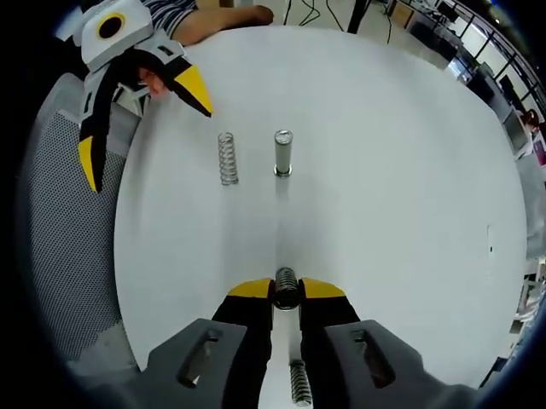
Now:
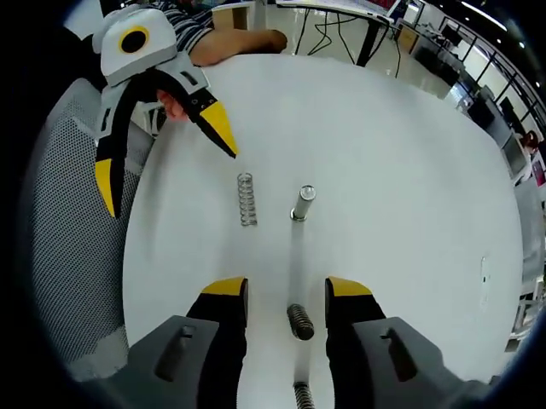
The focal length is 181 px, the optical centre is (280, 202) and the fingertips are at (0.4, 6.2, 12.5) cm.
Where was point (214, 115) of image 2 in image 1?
[188, 78]
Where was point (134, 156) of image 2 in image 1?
[120, 136]
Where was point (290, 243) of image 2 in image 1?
[275, 201]
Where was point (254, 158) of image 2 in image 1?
[237, 123]
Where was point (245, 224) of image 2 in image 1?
[226, 183]
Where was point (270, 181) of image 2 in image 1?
[253, 143]
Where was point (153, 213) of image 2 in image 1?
[138, 187]
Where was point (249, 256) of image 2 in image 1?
[231, 219]
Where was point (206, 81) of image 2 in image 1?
[182, 50]
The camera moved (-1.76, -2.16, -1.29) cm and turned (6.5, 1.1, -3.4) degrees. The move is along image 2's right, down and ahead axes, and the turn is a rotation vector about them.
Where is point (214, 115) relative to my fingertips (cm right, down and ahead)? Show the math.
Match in image 1: (188, 78)
Lens distortion: too large to triangulate
Estimated depth ≈ 13.5 cm
Right of the camera ≈ -5.6 cm
Down from the camera ≈ -7.4 cm
From the fingertips = (right, down, depth) − fingertips = (-5.6, -7.4, 13.5) − (0.4, 6.2, 12.5) = (-6.0, -13.6, 1.0) cm
Is that point where the fingertips would close? no
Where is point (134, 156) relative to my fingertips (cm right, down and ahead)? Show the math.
Match in image 1: (120, 136)
Lens distortion: too large to triangulate
Estimated depth ≈ 19.1 cm
Right of the camera ≈ -20.9 cm
Down from the camera ≈ -6.6 cm
From the fingertips = (right, down, depth) − fingertips = (-20.9, -6.6, 19.1) − (0.4, 6.2, 12.5) = (-21.3, -12.8, 6.6) cm
Is that point where the fingertips would close? no
